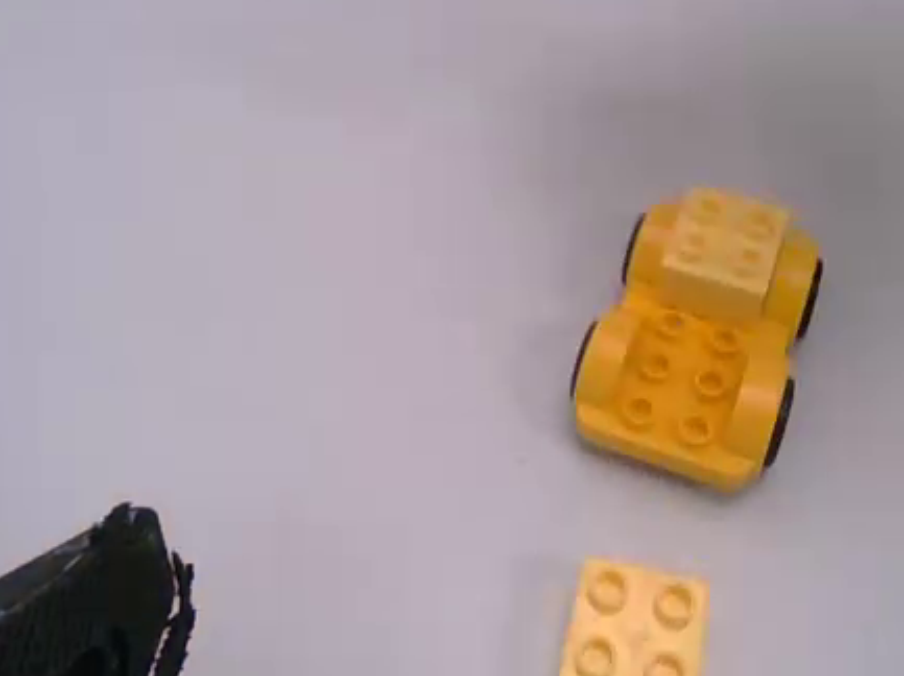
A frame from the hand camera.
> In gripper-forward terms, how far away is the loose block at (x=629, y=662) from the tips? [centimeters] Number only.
5.5
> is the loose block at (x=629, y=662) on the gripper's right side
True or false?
True.
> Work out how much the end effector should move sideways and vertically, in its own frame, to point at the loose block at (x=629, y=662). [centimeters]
1.5 to the right, 9.0 down
